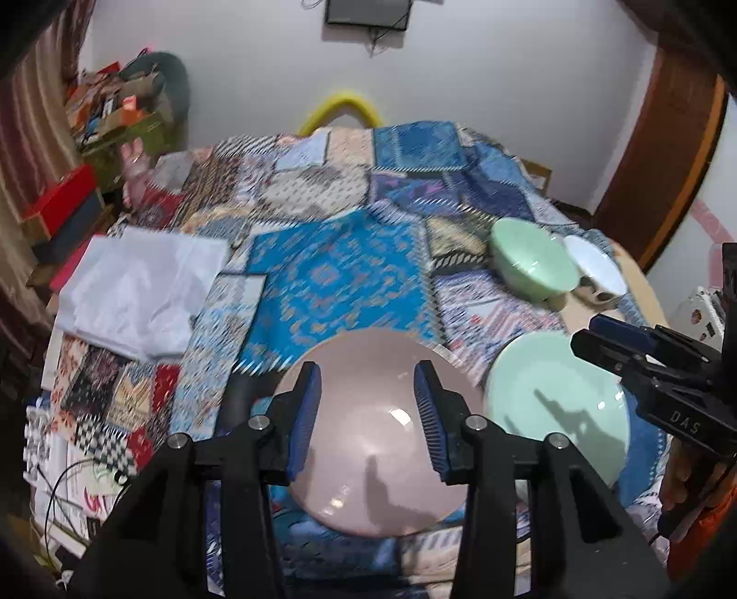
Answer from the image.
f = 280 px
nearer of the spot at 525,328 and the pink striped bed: not visible
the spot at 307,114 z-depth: 128 cm
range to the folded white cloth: 43 cm
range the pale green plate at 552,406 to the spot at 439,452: 23 cm
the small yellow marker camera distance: small yellow marker not visible
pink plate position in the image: 378,442
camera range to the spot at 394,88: 121 cm
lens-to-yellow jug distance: not in view
